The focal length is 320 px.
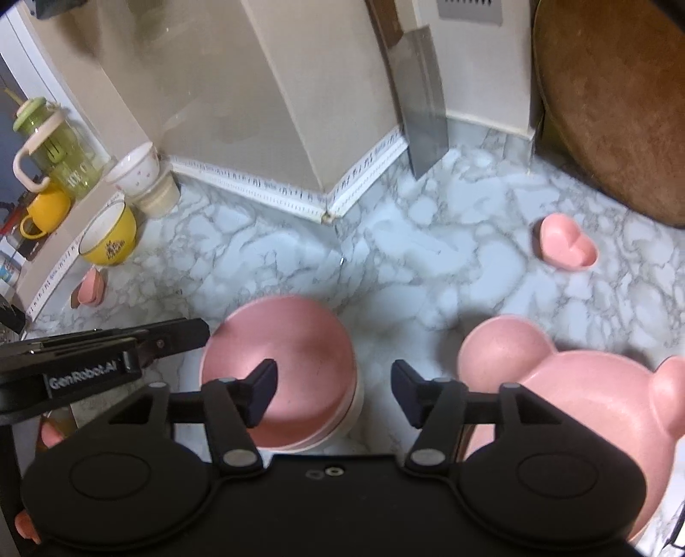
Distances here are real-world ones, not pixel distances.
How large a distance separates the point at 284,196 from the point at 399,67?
0.657ft

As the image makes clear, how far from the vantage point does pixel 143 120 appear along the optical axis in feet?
1.512

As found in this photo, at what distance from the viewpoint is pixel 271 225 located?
0.425 metres

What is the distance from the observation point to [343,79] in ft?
0.847

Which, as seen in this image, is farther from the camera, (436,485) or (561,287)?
(561,287)

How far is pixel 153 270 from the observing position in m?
0.458

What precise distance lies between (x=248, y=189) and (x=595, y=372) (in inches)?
16.79

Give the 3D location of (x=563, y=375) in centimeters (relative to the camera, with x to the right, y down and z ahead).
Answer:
(16.9, 6.2, 18.8)

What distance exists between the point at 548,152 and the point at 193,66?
0.487 metres

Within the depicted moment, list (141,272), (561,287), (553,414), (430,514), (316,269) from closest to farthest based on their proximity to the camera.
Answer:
1. (430,514)
2. (553,414)
3. (561,287)
4. (316,269)
5. (141,272)

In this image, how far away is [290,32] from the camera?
19.1 centimetres

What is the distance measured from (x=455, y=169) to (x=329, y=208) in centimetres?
20.4

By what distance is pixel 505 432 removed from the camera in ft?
0.203

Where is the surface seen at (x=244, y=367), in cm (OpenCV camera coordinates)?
(-6.2, 5.1, 20.5)

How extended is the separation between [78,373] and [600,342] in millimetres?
386

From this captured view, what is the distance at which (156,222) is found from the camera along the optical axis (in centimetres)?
53.8

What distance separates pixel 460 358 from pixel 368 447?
0.366 ft

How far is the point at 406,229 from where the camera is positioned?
36.2cm

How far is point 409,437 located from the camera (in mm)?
243

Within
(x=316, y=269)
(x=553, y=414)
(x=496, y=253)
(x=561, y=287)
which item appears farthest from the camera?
(x=316, y=269)

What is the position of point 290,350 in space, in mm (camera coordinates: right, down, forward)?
(-30, 38, 203)

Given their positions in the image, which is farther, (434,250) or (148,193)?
(148,193)

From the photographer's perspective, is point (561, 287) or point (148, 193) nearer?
point (561, 287)
